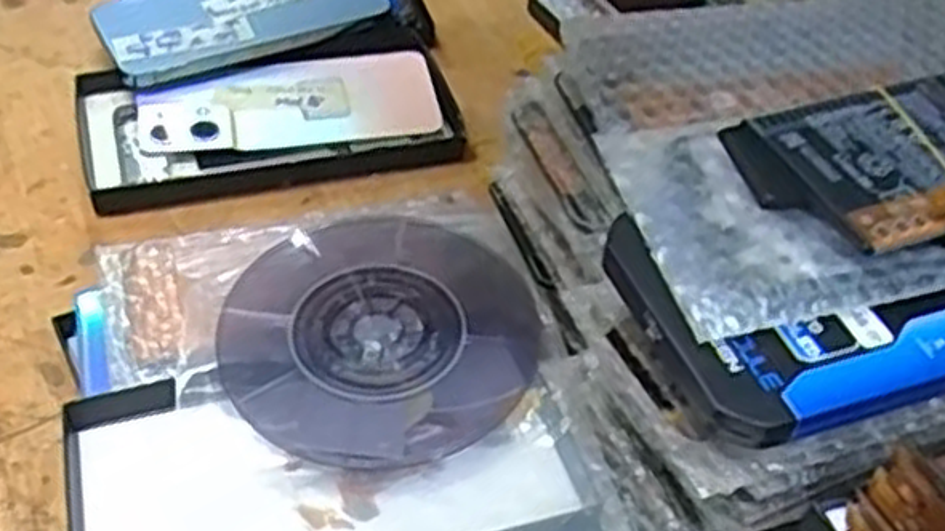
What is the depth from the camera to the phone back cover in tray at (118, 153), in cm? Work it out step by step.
Edges: (78, 149), (450, 90)
Physical size across the view ≈ 19.9 cm
Size in the image = √((450 − 78)² + (149 − 90)²) = 377 px
Focal length ≈ 1070 px
Depth = focal length × physical size ÷ size in the image = 1070 × 19.9 ÷ 377 = 56.5 cm
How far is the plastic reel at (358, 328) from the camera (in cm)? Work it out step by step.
Edges: (213, 344), (541, 342)
Physical size across the view ≈ 12.9 cm
Size in the image = √((541 − 213)² + (344 − 342)²) = 328 px
Depth = focal length × physical size ÷ size in the image = 1070 × 12.9 ÷ 328 = 42.1 cm
